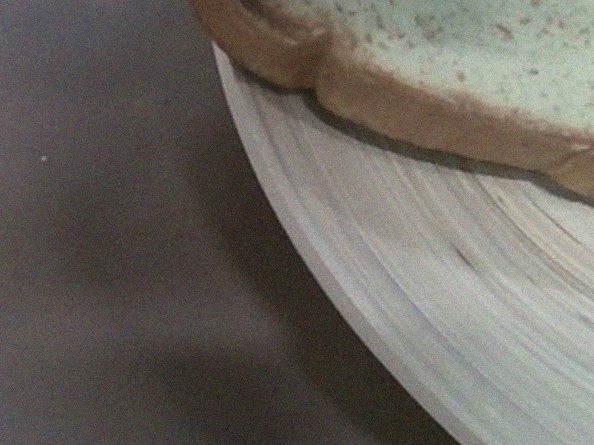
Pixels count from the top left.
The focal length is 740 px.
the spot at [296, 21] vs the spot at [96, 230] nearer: the spot at [296, 21]
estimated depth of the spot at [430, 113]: 168 mm
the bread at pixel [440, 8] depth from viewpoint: 173 mm
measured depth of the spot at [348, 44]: 156 mm
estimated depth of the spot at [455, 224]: 175 mm
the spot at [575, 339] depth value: 174 mm
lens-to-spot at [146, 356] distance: 175 mm
